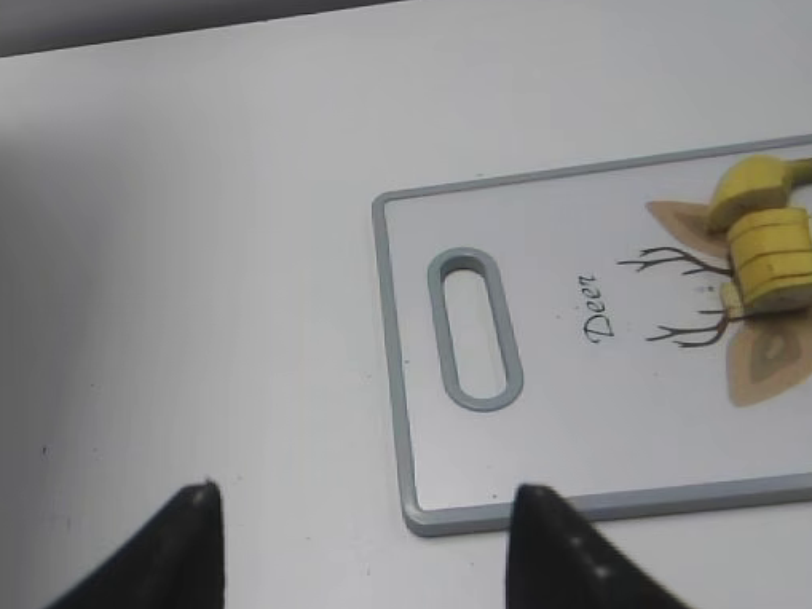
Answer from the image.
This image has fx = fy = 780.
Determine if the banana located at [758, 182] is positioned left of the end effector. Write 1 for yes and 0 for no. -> 0
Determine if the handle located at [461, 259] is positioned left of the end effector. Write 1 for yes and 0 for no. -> 0
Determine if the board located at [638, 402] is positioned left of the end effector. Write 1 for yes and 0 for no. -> 0
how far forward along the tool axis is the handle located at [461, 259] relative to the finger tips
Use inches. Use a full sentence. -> The approach depth from the fingertips to the handle located at [461, 259] is about 12.9 in.
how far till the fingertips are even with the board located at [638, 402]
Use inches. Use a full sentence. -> In the pointing direction, the distance still to close between the jaws and the board located at [638, 402] is 9.4 in.
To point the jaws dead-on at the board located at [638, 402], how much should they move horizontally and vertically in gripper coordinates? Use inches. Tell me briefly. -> It's 5.2 in to the right and 3.5 in down.
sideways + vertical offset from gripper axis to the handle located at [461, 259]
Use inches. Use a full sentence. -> Move the gripper 2.3 in to the right and 1.6 in down.
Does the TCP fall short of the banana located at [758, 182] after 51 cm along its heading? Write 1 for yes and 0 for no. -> 0
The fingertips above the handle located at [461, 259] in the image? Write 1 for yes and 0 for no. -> 0.
